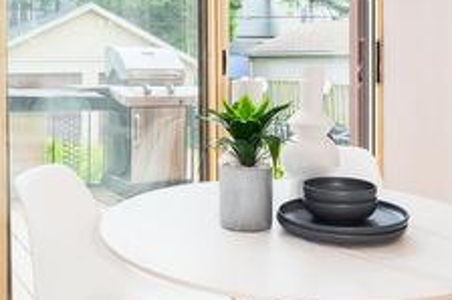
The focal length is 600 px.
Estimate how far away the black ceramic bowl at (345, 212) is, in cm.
128.1
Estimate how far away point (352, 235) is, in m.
1.246
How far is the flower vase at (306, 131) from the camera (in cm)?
143.4
